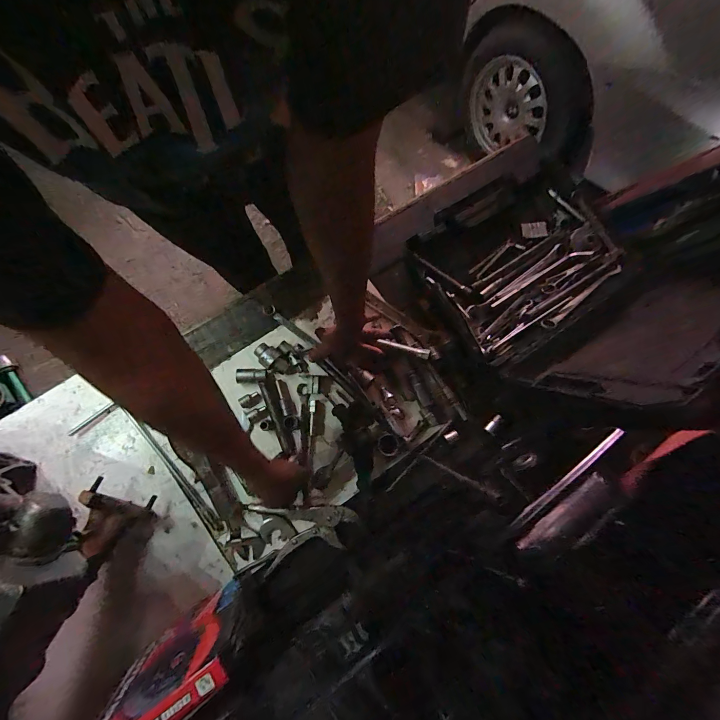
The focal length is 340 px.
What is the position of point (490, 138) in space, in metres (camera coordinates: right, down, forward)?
(0.570, -0.973, 1.509)

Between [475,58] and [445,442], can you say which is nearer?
[445,442]

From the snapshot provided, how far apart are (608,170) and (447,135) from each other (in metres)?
0.875

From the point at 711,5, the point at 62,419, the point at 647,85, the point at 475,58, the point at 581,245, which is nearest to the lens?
the point at 62,419

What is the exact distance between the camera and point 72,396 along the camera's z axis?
2.099 ft

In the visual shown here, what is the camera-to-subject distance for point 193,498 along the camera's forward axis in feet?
2.076

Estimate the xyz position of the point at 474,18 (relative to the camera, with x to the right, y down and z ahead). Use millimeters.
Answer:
(448, -1334, 1345)

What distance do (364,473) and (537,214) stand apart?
2.217ft

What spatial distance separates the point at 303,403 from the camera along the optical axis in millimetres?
669

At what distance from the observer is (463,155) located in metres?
1.681

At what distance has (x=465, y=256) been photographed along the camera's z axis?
0.741 metres

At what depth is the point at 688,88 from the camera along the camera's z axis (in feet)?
2.848

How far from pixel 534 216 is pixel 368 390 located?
0.545 meters

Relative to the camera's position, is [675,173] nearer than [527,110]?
Yes

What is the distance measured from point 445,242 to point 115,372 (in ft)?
2.124

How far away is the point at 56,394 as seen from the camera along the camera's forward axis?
63.8 centimetres

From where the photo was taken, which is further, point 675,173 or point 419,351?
point 675,173

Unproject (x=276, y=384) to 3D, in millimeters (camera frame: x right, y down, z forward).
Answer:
(-162, 47, 666)

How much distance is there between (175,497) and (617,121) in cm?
157.0

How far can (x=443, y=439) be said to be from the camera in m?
0.677

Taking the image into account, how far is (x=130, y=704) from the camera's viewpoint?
435mm

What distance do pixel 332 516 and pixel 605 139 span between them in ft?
4.613

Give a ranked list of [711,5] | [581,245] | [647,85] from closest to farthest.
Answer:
[581,245], [711,5], [647,85]
